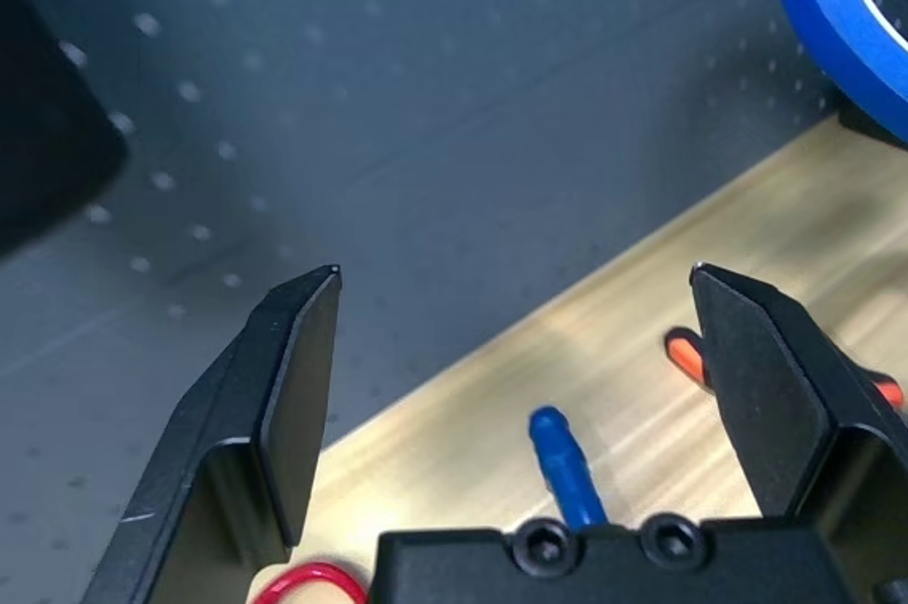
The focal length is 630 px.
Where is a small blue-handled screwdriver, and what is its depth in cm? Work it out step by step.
Location: (558, 453)
Opposite edges: (543, 476), (585, 461)
Span in pixels = √((585 - 543)² + (476 - 461)²) = 45 px
Physical span ≈ 2.0 cm
Distance = focal length × physical span / span in pixels = 630 × 2.0 / 45 = 28.0 cm
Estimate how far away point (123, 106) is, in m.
0.200
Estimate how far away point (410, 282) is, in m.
0.295
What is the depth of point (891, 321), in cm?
31.0
